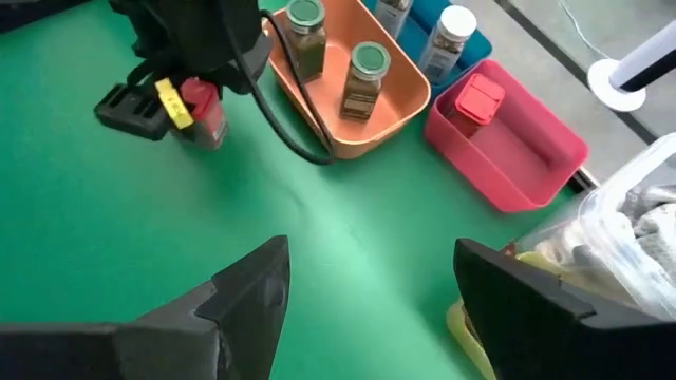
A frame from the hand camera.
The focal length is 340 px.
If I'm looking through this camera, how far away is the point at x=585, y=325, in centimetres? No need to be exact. 6 centimetres
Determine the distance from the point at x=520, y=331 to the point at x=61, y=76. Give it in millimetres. 588 millimetres
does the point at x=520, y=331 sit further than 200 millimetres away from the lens no
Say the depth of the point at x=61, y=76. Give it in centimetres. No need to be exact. 45 centimetres
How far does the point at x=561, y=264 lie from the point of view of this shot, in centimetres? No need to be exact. 40 centimetres
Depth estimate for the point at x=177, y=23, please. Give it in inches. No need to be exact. 8 inches
